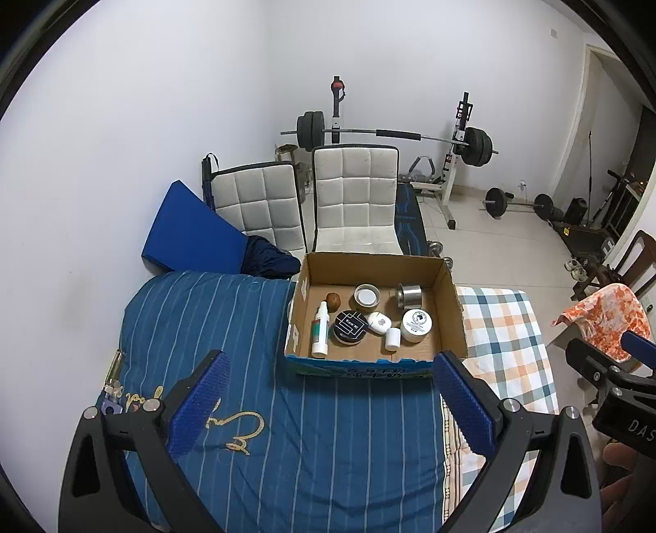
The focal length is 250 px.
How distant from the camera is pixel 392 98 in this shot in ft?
5.15

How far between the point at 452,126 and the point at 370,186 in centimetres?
135.1

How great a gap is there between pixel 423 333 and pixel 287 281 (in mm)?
350

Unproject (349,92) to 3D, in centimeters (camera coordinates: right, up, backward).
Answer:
(15.0, 143.1, -156.7)

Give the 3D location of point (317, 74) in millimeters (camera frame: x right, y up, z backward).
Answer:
(-93, 1546, -1462)

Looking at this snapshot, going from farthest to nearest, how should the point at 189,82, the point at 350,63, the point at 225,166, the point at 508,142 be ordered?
the point at 508,142, the point at 350,63, the point at 225,166, the point at 189,82

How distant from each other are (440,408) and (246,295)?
0.51 metres

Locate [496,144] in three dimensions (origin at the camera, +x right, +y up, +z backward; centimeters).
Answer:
(153.9, 122.7, -170.4)

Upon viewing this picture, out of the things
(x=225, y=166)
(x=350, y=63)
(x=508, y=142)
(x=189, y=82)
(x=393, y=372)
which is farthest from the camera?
(x=508, y=142)

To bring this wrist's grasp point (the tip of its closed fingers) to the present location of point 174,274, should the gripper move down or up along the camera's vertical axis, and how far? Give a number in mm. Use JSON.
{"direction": "up", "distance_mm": 42}

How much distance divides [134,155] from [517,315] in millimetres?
1148

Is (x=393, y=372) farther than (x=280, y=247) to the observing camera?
No

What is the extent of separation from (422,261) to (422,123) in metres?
1.78

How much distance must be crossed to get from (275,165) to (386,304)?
683 mm

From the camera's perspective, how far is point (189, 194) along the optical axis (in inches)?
28.95

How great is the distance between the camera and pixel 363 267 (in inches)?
22.62

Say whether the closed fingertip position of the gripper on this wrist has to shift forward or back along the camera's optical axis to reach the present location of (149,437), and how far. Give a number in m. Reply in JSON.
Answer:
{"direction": "back", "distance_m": 0.081}

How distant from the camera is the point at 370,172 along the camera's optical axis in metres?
1.04

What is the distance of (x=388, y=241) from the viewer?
1.17 meters

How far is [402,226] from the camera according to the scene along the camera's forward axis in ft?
5.29

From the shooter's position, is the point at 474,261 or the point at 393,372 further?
the point at 474,261

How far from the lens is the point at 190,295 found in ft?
1.88

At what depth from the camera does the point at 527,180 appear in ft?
6.24

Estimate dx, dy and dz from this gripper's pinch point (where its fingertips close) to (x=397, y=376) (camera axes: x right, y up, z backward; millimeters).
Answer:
(133, -160, -327)

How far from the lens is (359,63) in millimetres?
1375

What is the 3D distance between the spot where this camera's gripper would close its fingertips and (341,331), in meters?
0.39

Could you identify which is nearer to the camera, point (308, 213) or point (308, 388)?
point (308, 388)
